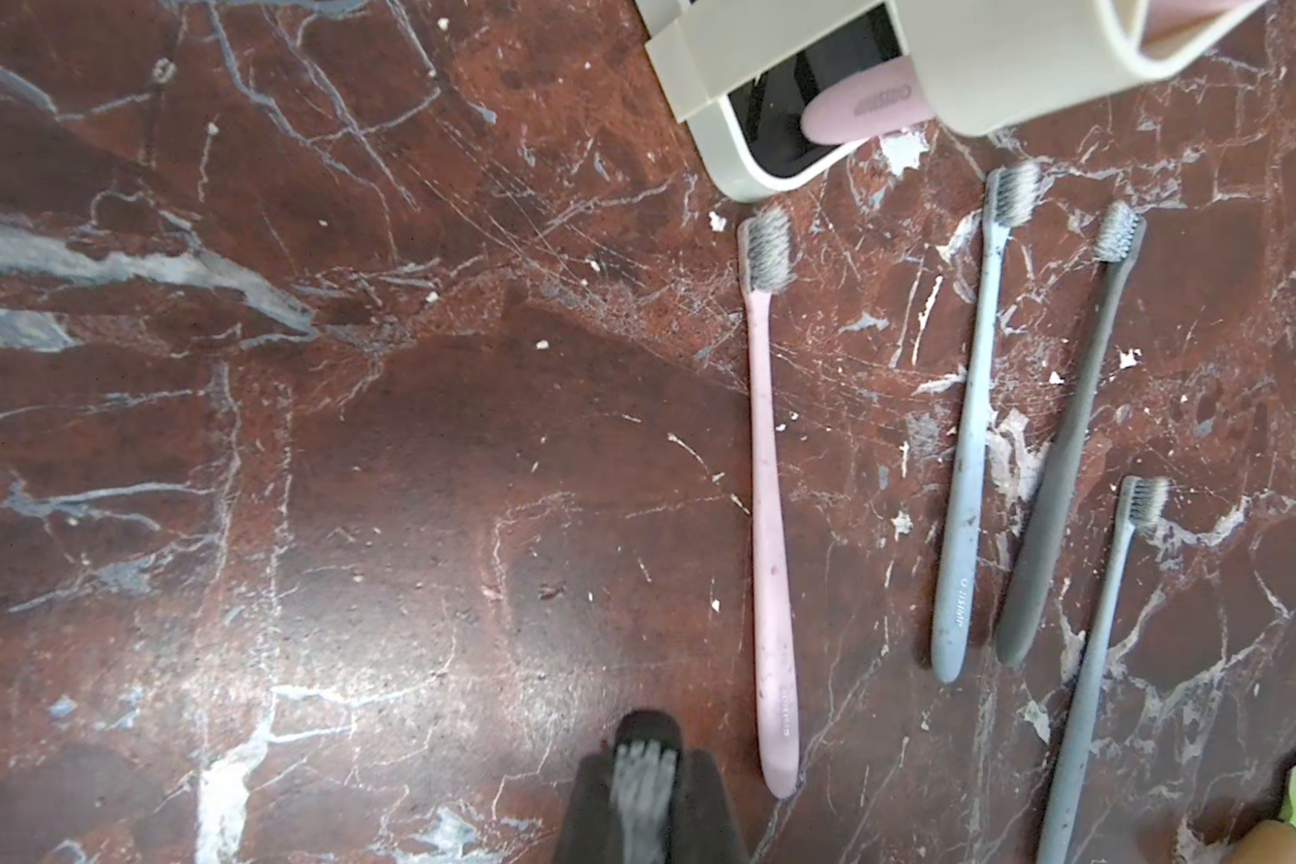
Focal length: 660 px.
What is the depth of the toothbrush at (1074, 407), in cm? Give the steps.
True size ≈ 18.4 cm
Endpoints: (1007, 665), (1127, 206)
Size in the image = √((1127 - 1007)² + (665 - 206)²) = 474 px
Distance = focal length × true size / size in the image = 660 × 18.4 / 474 = 25.6 cm
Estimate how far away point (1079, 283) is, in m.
0.274
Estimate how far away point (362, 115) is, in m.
0.155
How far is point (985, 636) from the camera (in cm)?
27.5
